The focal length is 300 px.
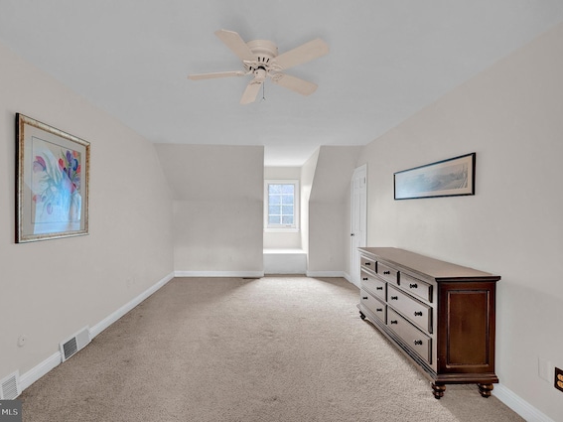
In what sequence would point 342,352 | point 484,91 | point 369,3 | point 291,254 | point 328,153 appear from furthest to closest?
point 291,254
point 328,153
point 342,352
point 484,91
point 369,3

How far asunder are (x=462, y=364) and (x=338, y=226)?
3958 millimetres

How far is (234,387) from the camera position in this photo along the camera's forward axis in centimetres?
227

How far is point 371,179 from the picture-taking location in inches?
183

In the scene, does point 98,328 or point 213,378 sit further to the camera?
point 98,328

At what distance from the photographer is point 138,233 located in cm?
421

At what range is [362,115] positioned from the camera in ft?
11.4

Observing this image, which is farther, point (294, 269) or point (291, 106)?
point (294, 269)

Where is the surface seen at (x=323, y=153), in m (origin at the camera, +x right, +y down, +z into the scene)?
(0.69, -0.97, 5.09)

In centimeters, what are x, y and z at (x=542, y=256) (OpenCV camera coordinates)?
(159, 28, 191)

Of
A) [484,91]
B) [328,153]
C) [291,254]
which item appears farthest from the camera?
[291,254]

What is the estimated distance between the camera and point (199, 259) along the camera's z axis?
597 centimetres

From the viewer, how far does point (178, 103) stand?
3038mm

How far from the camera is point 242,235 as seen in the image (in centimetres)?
604

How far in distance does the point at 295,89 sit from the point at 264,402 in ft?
7.36

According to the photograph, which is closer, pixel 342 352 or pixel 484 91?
pixel 484 91

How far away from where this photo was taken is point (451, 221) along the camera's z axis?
2.74 metres

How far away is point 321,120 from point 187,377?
299cm

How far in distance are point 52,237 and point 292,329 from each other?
8.19 ft

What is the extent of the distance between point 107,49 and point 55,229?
152 centimetres

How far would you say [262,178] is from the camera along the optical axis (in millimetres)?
5584

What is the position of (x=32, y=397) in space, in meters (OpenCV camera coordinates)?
(-1.76, 1.31, 2.07)

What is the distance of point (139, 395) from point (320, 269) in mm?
4314
